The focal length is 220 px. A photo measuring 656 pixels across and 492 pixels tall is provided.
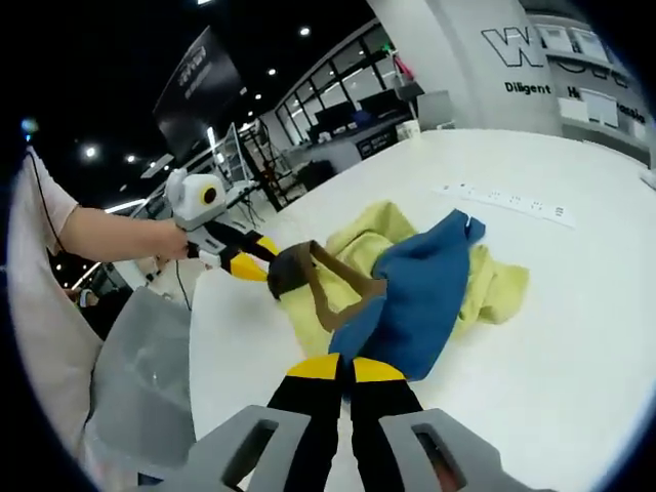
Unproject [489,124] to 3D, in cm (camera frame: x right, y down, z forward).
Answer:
(165.1, -146.5, 164.1)

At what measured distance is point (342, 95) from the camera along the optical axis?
3.66m

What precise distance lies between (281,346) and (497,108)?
2.70m

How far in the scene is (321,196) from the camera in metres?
0.65

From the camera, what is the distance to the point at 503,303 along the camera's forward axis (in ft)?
0.52

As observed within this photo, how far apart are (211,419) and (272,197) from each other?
90.6 cm

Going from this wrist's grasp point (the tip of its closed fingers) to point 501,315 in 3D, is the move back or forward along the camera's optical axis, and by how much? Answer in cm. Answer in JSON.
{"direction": "forward", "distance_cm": 2.8}

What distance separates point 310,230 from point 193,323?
351mm

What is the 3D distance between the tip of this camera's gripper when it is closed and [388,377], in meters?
0.04

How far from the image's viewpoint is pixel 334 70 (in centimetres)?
324.4

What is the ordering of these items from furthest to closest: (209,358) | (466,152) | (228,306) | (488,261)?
1. (466,152)
2. (228,306)
3. (209,358)
4. (488,261)

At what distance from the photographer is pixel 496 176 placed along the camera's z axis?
0.34 metres

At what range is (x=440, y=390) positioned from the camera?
0.459 feet

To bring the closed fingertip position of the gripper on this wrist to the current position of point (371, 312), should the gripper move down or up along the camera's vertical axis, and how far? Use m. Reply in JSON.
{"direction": "up", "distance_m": 0.022}

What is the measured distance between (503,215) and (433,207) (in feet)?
0.42

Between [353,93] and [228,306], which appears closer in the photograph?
[228,306]

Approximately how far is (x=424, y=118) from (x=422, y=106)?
0.15 metres

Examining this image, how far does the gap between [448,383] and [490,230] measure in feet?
0.70

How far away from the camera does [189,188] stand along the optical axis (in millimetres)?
224

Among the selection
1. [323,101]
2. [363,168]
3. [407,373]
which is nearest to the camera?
[407,373]

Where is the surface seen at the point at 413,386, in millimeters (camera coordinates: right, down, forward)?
(62, 111, 153)

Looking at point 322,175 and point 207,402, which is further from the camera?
point 322,175

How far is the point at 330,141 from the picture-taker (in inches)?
88.84

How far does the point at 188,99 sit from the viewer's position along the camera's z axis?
513 mm

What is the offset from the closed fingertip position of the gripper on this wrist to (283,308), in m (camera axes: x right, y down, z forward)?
(-0.096, 0.021, 0.180)

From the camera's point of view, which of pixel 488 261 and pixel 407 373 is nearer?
pixel 407 373

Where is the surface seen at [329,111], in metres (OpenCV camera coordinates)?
(-0.144, -1.934, 2.414)
